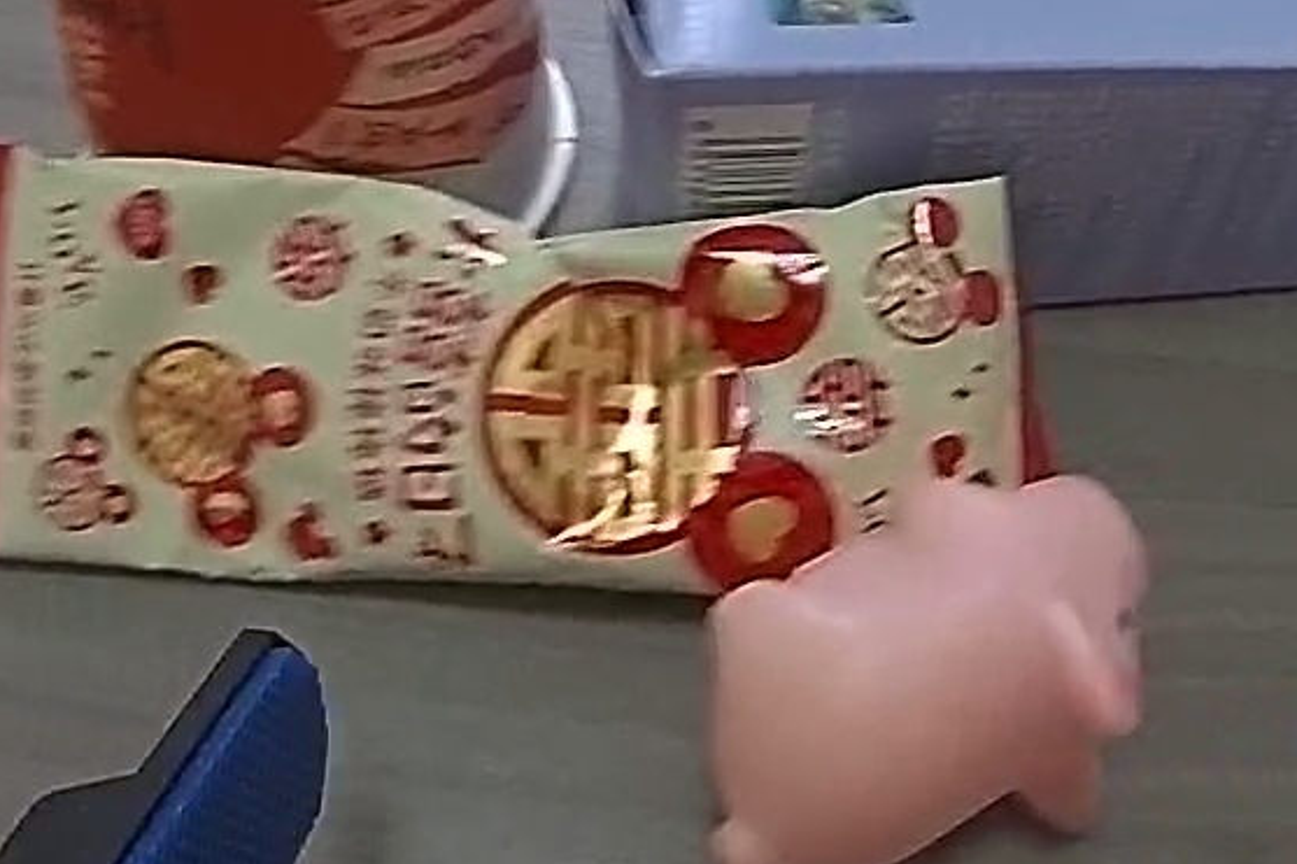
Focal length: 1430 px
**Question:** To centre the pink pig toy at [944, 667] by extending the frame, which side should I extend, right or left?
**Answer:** right

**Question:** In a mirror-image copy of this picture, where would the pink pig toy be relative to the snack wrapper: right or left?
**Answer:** left

